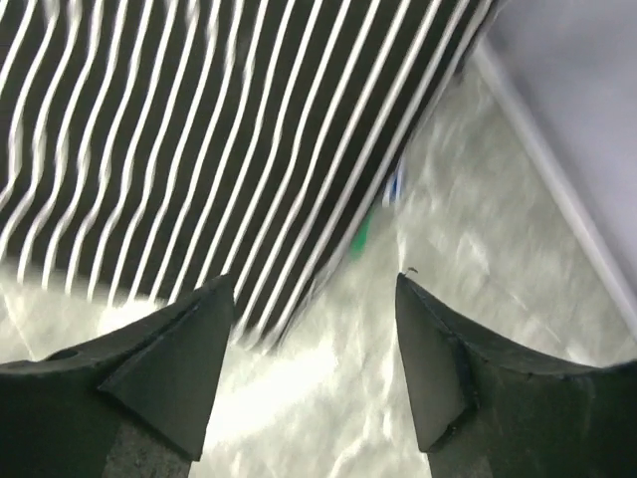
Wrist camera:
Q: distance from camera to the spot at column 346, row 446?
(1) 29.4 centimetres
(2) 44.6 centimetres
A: (1) 29.4 centimetres
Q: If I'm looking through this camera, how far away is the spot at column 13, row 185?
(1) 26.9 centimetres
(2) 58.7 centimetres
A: (1) 26.9 centimetres
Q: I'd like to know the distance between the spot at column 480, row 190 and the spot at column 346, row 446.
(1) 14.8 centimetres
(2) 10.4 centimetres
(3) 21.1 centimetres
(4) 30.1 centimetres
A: (3) 21.1 centimetres
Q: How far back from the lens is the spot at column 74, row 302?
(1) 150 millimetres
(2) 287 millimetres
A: (2) 287 millimetres
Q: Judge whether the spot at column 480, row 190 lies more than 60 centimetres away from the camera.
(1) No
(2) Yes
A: (1) No
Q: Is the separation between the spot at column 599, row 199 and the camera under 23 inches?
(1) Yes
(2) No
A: (1) Yes
